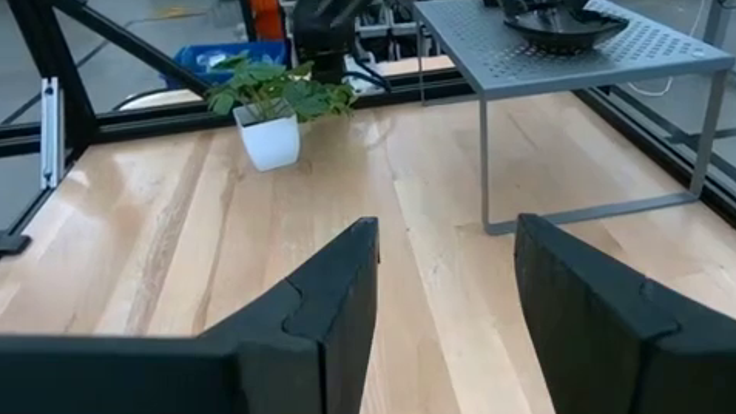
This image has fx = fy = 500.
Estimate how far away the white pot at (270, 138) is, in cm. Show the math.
True size ≈ 6.9 cm
Opposite edges: (242, 141), (299, 127)
Size in the image = sqrt((299 - 242)^2 + (141 - 127)^2) = 59 px
Distance = focal length * true size / size in the image = 500 * 6.9 / 59 = 58.5 cm
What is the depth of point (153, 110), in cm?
76.1
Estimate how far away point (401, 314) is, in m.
0.41
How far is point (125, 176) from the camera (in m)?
0.64
